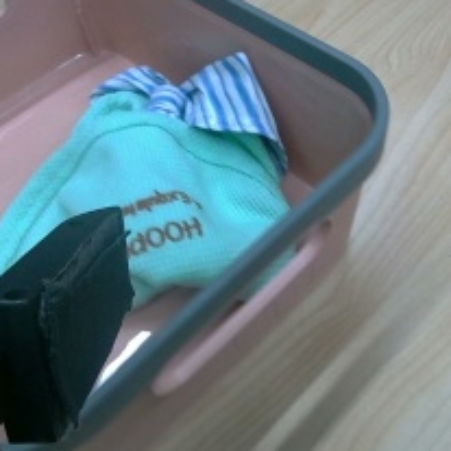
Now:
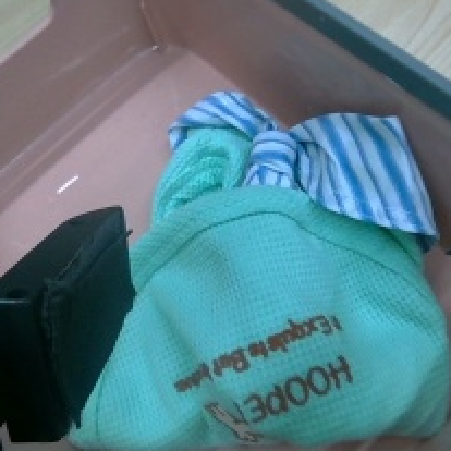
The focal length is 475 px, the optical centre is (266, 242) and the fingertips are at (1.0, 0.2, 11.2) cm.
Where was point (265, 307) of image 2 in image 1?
[138, 182]
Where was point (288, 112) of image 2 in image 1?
[181, 78]
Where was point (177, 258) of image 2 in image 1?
[79, 166]
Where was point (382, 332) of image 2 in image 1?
[239, 220]
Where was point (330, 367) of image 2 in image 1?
[184, 223]
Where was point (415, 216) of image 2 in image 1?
[258, 121]
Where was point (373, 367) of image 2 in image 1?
[225, 234]
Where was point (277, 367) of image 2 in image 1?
[141, 222]
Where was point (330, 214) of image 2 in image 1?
[202, 135]
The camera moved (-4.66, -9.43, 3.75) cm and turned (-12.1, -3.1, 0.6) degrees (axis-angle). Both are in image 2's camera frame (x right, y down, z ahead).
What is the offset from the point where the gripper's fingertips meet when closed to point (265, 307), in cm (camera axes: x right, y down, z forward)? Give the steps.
Match in image 1: (138, 182)
Lens distortion: small
Corrected for the turn = (138, 182) rotated by (12.1, 3.1, -0.6) degrees = (158, 79)
Shift in y = 79 - 307 = -228 px
Pixels from centre = 79 - 242 = -163 px
Depth = (focal length * move down - pixels from centre * move ahead) / shift = (475 * (-9.43) - (-163) * 3.75) / (-228) = (-4479.25 - (-611.25)) / (-228) = -3868 / (-228) = 17.0 cm
Right of the camera = (x - centre x) * depth / focal length = (265 - 266) * 17.0 / 475 = 0.0 cm
Down from the camera = (y - centre y) * depth / focal length = (307 - 242) * 17.0 / 475 = 2.3 cm
From the fingertips = (right, down, depth) - fingertips = (0.0, 2.3, 17.0) - (1.0, 0.2, 11.2) = (-1.0, 2.1, 5.8) cm
Would closing now pinch that exact spot? no
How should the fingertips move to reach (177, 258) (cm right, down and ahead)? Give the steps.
Match in image 1: (79, 166)
Lens distortion: small
Corrected for the turn = (79, 166) rotated by (12.1, 3.1, -0.6) degrees = (97, 63)
Shift in y = 63 - 258 = -195 px
Pixels from centre = 63 - 242 = -179 px
Depth = (focal length * move down - pixels from centre * move ahead) / shift = (475 * (-9.43) - (-179) * 3.75) / (-195) = (-4479.25 - (-671.25)) / (-195) = -3808 / (-195) = 19.5 cm
Right of the camera = (x - centre x) * depth / focal length = (177 - 266) * 19.5 / 475 = -3.7 cm
Down from the camera = (y - centre y) * depth / focal length = (258 - 242) * 19.5 / 475 = 0.7 cm
From the fingertips = (right, down, depth) - fingertips = (-3.7, 0.7, 19.5) - (1.0, 0.2, 11.2) = (-4.7, 0.5, 8.3) cm
Would closing now pinch that exact spot? no
